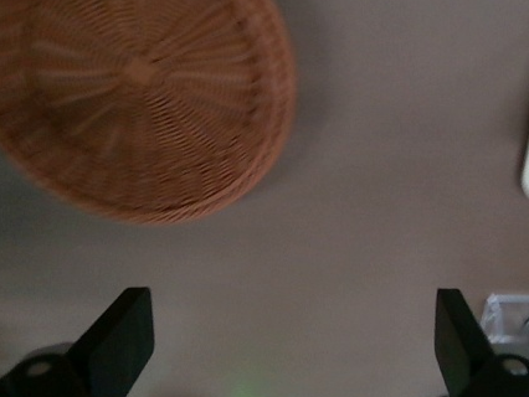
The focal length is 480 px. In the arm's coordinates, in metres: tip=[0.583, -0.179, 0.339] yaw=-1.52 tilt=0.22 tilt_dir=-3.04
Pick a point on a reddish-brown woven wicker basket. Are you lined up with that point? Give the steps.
Reddish-brown woven wicker basket: pixel (126, 58)
Where the gripper would land: (314, 66)
Gap right in the picture: about -0.178 m
Gap up in the picture: about 0.014 m
Picture right, in the arm's axes = (cos(yaw), sin(yaw)) = (cos(-1.52), sin(-1.52)) = (0.051, -0.999)
Picture up, in the arm's axes = (-sin(yaw), cos(yaw)) = (0.999, 0.051)
Move = gap right * picture right + gap up * picture up = -0.178 * (0.051, -0.999) + 0.014 * (0.999, 0.051) = (0.005, 0.179) m
Target = tip + move = (0.583, -0.179) + (0.005, 0.179) = (0.588, 0.000) m
Distance to move = sqrt(0.005^2 + 0.179^2) = 0.179 m
Lined up (within 0.02 m)? 0.179 >= 0.02, so no
